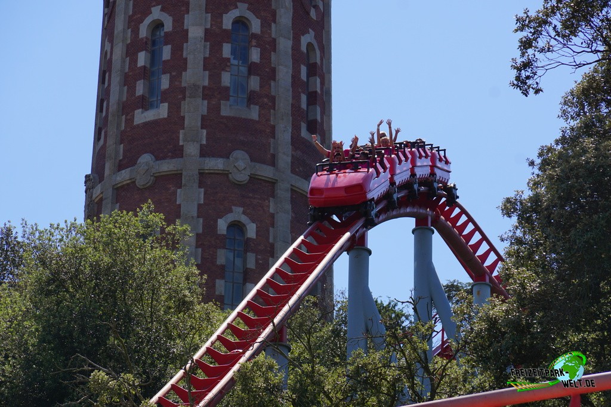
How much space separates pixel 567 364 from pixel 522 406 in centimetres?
1334

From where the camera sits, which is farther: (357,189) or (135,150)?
(135,150)

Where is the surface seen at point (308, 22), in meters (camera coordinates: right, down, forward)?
(0.12, -8.34, 47.41)

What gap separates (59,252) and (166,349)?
4.78 m

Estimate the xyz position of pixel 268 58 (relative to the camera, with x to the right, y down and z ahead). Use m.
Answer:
(-1.62, -6.30, 44.50)

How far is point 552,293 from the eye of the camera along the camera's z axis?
2312 cm

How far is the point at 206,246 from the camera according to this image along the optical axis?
40.7 metres

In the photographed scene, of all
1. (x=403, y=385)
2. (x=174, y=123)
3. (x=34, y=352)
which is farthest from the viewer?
(x=174, y=123)

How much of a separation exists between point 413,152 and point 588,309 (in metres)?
13.7

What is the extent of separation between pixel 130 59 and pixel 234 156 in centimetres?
716

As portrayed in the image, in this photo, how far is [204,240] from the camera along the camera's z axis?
134 ft

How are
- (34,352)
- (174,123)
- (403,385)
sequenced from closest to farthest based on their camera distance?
(403,385) < (34,352) < (174,123)

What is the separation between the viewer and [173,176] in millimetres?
42375

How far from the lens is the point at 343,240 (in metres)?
30.7

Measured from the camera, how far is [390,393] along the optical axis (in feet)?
71.2

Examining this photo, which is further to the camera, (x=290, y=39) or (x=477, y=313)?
(x=290, y=39)

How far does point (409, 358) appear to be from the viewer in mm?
22297

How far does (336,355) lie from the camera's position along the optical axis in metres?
33.8

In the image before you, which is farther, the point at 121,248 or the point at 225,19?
the point at 225,19

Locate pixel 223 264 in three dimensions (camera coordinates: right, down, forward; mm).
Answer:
(-3247, 2397, 40625)

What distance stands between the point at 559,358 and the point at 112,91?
3786 centimetres

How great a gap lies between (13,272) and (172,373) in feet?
66.0

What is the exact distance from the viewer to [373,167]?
3225cm
